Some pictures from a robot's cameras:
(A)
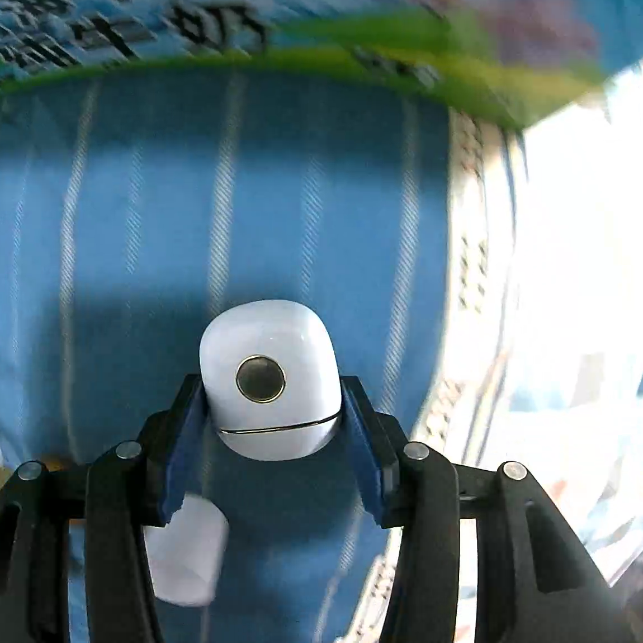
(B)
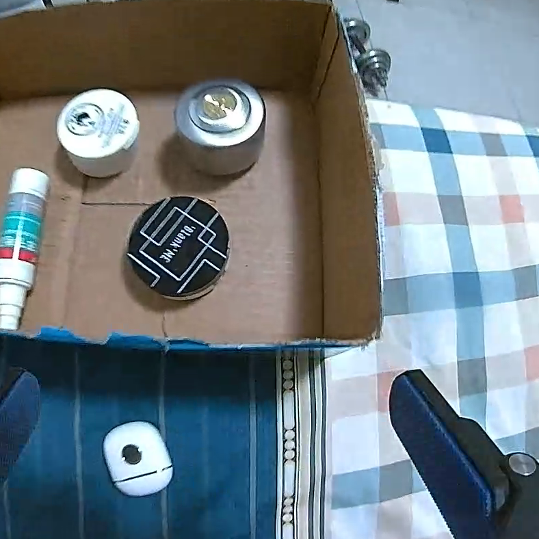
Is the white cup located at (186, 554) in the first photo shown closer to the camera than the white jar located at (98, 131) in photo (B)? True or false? True
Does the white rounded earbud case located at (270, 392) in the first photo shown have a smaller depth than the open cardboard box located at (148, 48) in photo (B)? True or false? True
